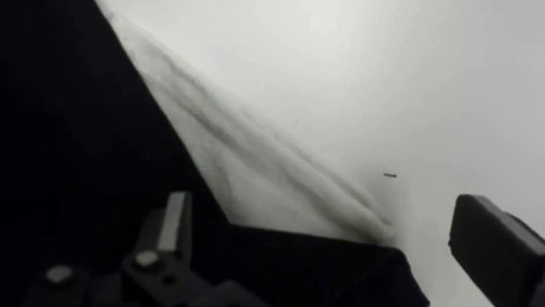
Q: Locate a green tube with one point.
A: I can't find the green tube in this picture.
